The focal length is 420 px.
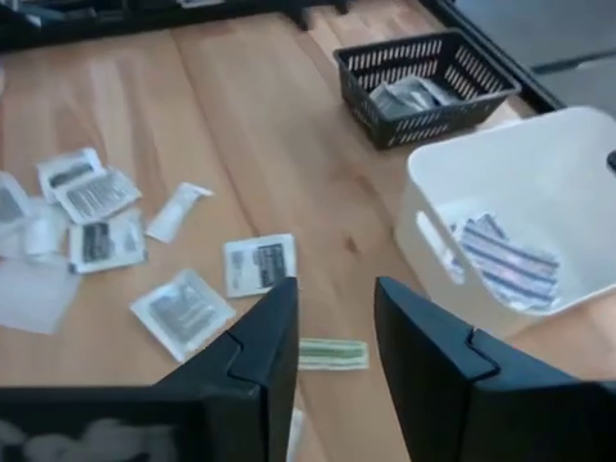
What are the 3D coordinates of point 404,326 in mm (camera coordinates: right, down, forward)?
(19, 19, 83)

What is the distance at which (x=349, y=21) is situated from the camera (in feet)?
1.802

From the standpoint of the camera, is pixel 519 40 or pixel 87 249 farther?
pixel 519 40

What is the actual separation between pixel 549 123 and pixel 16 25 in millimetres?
552

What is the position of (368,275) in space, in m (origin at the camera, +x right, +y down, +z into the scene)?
(0.048, 0.035, 0.333)

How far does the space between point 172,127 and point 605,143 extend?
0.388 metres

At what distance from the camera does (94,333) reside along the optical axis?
291 mm

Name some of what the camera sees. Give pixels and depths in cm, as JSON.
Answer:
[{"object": "yellow-green strip", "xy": [334, 353], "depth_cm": 29.5}]

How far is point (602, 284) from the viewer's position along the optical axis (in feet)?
1.103

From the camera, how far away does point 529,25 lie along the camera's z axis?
224.9 centimetres

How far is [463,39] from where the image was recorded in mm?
445

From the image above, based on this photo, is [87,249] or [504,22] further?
[504,22]

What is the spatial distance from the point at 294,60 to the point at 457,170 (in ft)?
0.833

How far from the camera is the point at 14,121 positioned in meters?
0.402

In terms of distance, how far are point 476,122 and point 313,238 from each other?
0.730 ft

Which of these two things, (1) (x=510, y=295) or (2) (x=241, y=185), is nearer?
(1) (x=510, y=295)

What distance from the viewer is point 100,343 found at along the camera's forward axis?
0.287 m

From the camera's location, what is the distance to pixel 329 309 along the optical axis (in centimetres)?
31.4
